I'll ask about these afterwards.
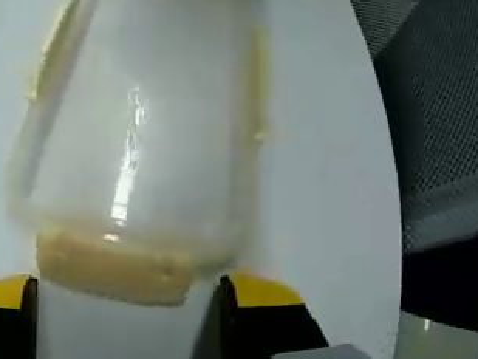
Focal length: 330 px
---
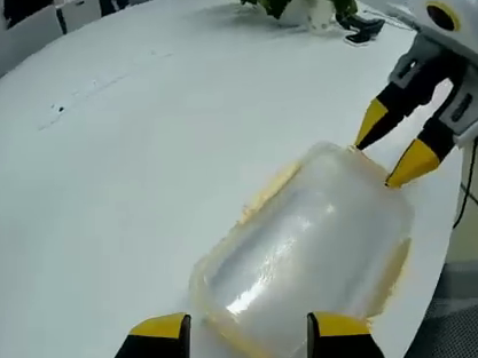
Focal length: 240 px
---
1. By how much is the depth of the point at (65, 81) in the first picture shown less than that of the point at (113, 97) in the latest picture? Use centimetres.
20.3cm
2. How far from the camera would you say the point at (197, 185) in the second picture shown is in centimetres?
25.5cm
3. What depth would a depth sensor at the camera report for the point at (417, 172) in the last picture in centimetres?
14.6cm
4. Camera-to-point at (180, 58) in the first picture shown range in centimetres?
17.2cm
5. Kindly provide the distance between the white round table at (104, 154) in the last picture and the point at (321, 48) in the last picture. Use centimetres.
50.2cm
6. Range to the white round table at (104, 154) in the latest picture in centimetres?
27.6cm
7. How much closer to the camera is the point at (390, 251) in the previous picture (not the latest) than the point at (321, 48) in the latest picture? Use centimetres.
31.7cm
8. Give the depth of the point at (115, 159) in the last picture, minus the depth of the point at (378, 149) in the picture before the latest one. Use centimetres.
7.7cm
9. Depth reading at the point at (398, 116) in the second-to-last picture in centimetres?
22.8cm
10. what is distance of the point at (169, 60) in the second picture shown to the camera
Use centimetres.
41.7cm
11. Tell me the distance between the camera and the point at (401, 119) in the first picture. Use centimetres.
22.5cm
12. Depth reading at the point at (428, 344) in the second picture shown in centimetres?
15.6cm
